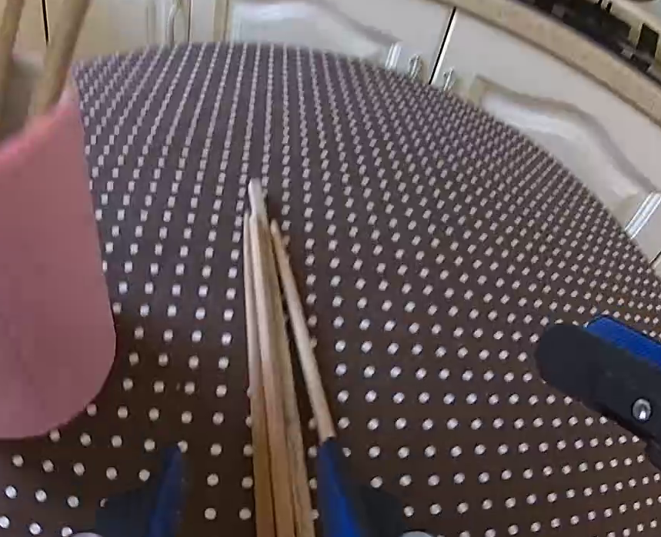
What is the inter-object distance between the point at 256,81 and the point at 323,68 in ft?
0.25

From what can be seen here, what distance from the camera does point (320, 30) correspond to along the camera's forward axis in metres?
0.63

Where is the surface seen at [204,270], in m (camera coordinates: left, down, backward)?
(0.056, 0.000, -0.209)

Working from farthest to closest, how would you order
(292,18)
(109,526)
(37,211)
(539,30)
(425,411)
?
(292,18) > (539,30) > (425,411) > (37,211) > (109,526)

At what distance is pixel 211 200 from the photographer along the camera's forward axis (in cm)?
24.2

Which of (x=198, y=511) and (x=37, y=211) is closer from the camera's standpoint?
(x=37, y=211)

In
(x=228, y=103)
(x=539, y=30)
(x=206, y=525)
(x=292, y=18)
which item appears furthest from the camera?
(x=292, y=18)

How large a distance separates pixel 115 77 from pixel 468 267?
0.953 ft

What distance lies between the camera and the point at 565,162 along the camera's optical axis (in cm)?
58.6

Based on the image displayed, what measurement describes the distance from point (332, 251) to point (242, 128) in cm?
12.0

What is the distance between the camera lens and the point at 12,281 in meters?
0.10

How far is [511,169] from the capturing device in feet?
1.15

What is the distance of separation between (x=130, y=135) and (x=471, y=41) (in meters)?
0.47

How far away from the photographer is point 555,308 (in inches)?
9.97

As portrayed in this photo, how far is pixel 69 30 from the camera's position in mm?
90

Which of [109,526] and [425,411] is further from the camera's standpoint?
[425,411]

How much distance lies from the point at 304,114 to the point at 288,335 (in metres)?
0.19

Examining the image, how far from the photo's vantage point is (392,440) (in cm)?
17.3

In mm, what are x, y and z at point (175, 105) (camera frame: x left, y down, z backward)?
(103, -117, -306)

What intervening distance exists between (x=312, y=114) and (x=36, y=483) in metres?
0.29

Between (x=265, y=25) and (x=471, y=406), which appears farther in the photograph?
(x=265, y=25)

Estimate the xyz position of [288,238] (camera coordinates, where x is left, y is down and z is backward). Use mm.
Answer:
(20, -15, -233)

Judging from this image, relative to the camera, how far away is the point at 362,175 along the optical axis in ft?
0.95
